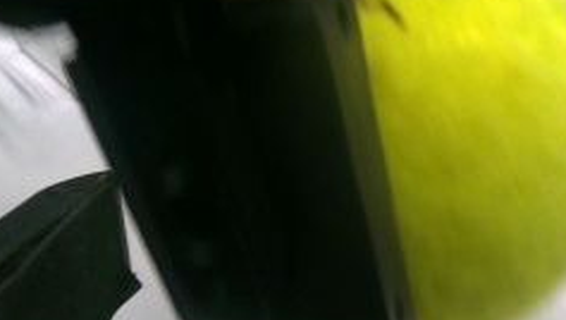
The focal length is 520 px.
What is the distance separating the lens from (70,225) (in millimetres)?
89

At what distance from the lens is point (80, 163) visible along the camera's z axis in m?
0.226

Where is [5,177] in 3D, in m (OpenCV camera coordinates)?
(-0.112, 0.007, 0.223)

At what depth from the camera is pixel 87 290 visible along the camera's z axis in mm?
93

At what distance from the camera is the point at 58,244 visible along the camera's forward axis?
0.280 feet

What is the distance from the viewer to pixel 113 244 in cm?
10.1

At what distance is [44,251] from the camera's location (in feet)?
0.268

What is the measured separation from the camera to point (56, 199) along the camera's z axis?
0.095 m

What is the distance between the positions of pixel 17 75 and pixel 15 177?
0.093 m

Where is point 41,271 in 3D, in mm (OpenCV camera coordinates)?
(-36, 17, 81)

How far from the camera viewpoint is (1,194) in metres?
0.215

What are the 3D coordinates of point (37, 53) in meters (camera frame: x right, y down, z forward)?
(-0.137, -0.060, 0.308)

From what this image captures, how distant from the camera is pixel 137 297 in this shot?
0.552ft
